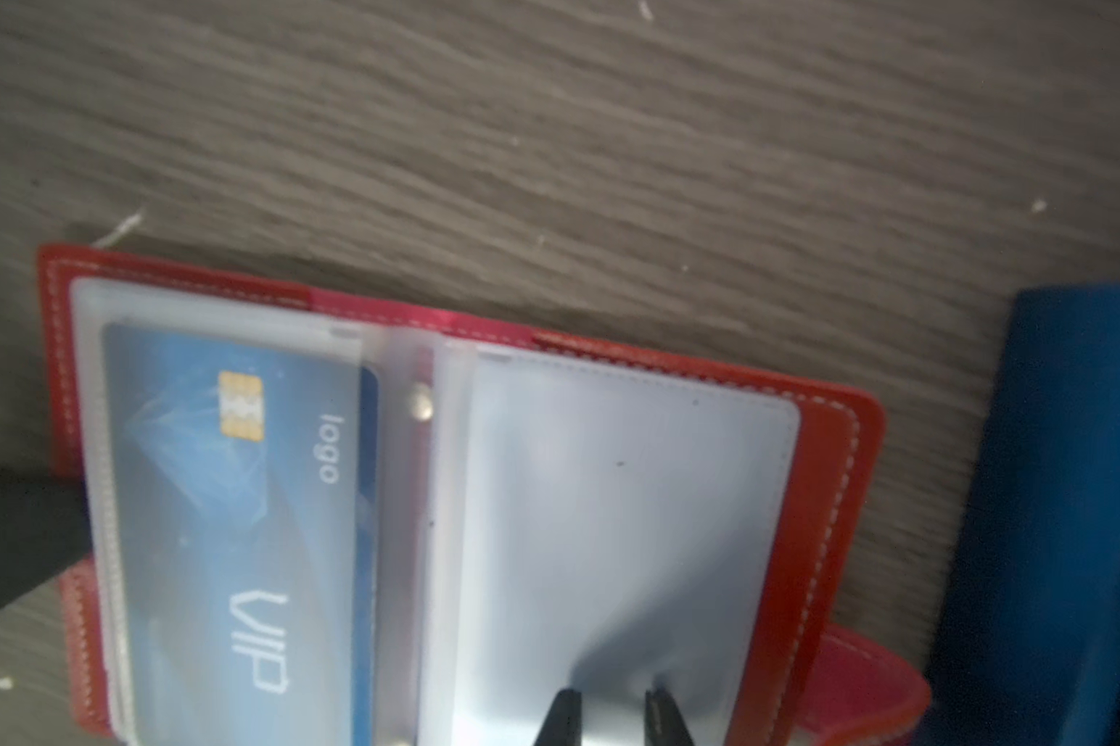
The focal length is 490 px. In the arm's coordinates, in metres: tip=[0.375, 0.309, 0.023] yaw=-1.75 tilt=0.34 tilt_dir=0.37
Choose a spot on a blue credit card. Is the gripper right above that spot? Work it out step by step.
Blue credit card: at (246, 429)
Where the gripper would land: (616, 712)
Gap right in the image ≈ -0.057 m
Gap up in the image ≈ 0.054 m
Image right, in the arm's axes = (cos(yaw), sin(yaw)) = (cos(-1.75), sin(-1.75)) = (-0.178, -0.984)
Image up, in the arm's axes = (-sin(yaw), cos(yaw)) = (0.984, -0.178)
Move = gap right × image right + gap up × image up = -0.057 × (-0.178, -0.984) + 0.054 × (0.984, -0.178) = (0.063, 0.046) m
New position = tip + move = (0.375, 0.309) + (0.063, 0.046) = (0.438, 0.355) m
Length of the move = √(0.063² + 0.046²) = 0.078 m
Lined up (within 0.02 m)? 0.078 ≥ 0.02, so no
